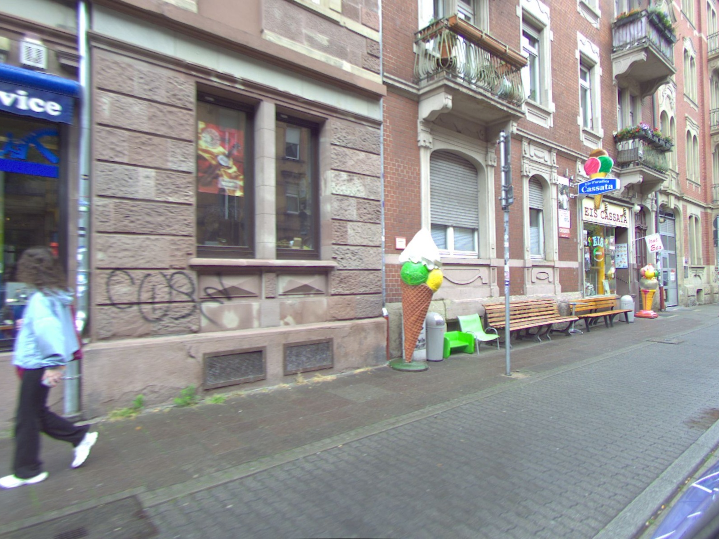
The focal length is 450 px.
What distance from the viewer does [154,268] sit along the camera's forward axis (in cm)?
473

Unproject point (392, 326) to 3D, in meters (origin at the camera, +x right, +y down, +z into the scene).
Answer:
(0.52, 0.88, 7.18)

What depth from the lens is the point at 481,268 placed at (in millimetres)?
8990

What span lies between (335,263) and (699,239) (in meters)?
20.7

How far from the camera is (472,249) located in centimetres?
924

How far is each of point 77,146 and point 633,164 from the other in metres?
15.9

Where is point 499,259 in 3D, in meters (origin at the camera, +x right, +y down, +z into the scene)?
(2.92, -0.20, 9.40)

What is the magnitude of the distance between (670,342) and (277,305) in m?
8.22

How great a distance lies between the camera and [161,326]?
187 inches

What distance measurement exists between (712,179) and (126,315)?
1014 inches

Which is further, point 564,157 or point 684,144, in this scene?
point 684,144

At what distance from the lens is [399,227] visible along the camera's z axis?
24.4 feet

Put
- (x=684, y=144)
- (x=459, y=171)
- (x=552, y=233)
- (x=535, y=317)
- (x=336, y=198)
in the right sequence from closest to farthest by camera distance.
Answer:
(x=336, y=198), (x=459, y=171), (x=535, y=317), (x=552, y=233), (x=684, y=144)

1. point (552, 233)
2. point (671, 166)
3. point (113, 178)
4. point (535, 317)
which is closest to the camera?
point (113, 178)

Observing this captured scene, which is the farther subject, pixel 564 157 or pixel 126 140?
pixel 564 157

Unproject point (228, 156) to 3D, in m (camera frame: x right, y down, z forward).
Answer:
(-1.68, -1.39, 5.65)

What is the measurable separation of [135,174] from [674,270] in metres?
20.4

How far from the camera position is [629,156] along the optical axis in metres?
13.8

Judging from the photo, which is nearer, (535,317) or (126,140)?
(126,140)

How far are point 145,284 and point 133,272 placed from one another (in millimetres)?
166

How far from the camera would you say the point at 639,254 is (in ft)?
51.1

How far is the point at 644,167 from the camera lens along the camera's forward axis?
13.7 m

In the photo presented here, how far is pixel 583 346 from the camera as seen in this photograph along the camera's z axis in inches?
340
